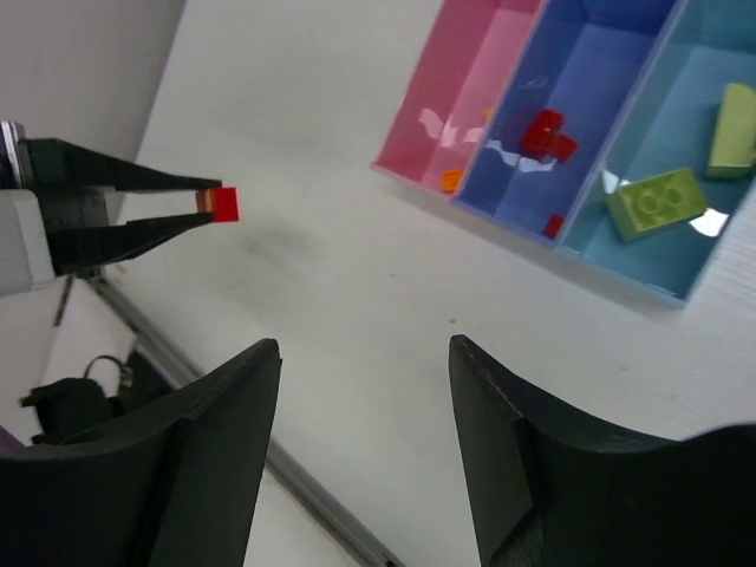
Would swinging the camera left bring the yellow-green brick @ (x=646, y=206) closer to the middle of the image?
no
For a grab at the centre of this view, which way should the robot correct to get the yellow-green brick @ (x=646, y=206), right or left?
right
